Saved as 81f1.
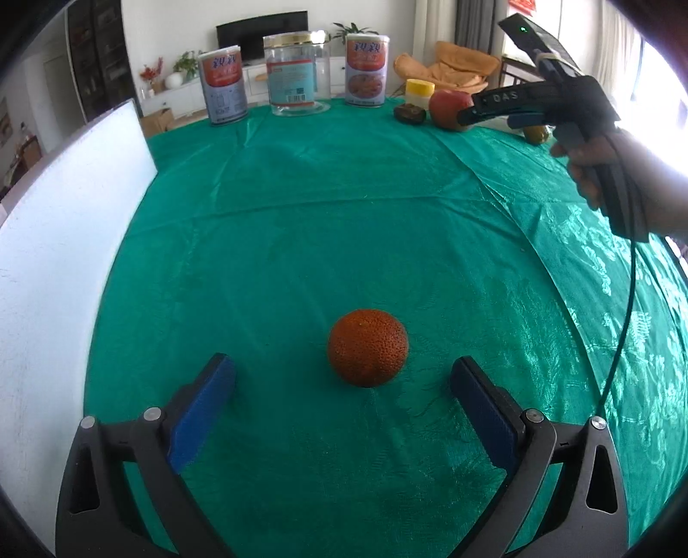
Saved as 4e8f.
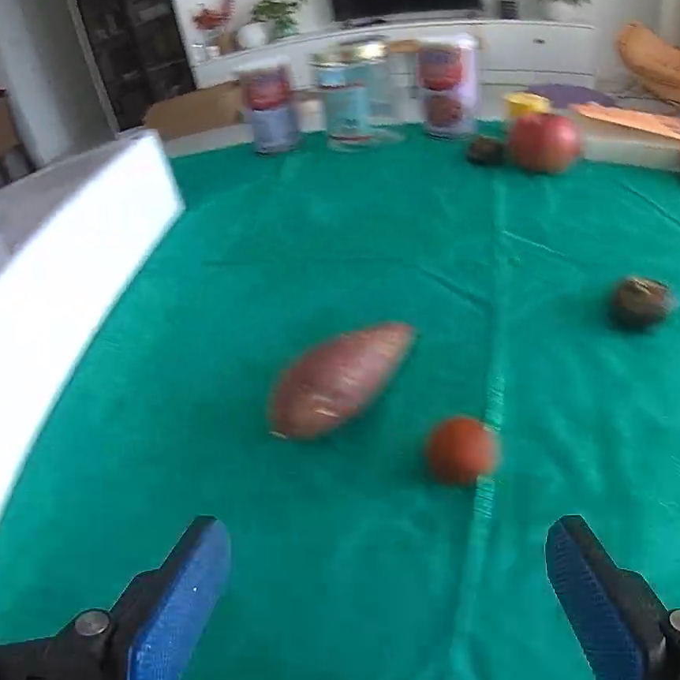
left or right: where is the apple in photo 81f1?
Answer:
right
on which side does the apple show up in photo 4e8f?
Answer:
right
